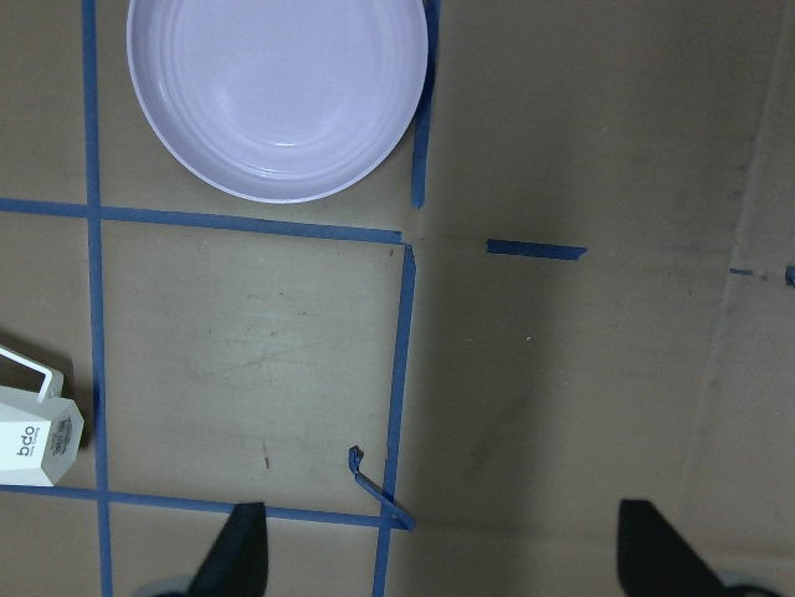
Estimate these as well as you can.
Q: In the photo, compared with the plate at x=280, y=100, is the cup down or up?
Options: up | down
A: down
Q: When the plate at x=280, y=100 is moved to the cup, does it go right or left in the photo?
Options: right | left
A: left
